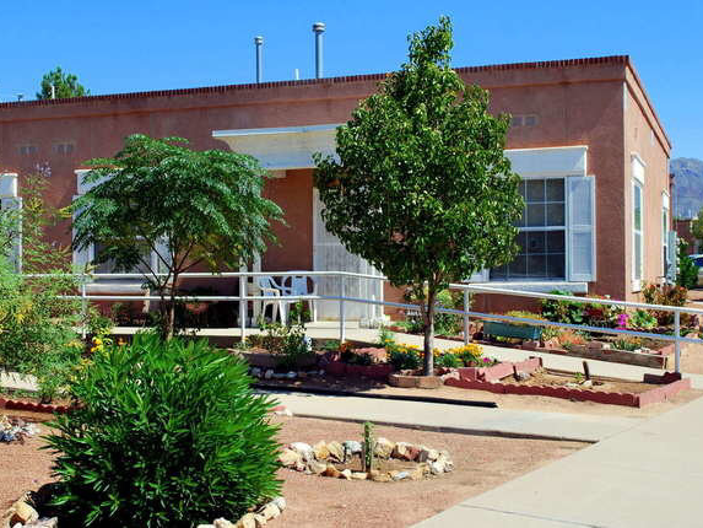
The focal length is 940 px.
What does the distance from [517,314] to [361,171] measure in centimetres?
493

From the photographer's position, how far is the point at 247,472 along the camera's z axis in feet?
18.7

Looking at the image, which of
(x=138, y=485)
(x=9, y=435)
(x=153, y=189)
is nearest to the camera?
(x=138, y=485)

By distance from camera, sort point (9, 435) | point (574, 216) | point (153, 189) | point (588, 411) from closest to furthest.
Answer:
1. point (9, 435)
2. point (588, 411)
3. point (153, 189)
4. point (574, 216)

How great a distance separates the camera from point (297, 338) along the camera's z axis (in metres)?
13.1

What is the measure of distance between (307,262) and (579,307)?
5.22 metres

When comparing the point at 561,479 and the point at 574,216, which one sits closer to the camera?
the point at 561,479

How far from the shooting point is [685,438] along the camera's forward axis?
27.7ft

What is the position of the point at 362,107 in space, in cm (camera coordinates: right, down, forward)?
(14, -201, 1209)

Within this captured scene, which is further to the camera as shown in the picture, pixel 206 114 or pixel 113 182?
pixel 206 114

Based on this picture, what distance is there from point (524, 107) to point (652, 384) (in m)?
6.61

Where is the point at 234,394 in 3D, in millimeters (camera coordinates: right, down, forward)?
(-730, 818, 5879)

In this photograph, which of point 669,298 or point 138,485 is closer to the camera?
point 138,485

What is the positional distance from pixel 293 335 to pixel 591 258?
608cm

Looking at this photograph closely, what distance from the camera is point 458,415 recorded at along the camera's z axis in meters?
9.74

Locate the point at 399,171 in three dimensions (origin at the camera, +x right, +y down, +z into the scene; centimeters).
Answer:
(57, -111, 1125)

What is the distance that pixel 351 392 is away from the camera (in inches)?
446

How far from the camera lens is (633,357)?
1360 cm

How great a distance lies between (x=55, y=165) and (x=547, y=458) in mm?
14559

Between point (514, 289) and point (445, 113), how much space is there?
580 cm

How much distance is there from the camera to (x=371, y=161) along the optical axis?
11.4 metres

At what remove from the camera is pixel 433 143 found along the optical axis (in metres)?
11.3

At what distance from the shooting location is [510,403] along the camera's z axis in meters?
10.6
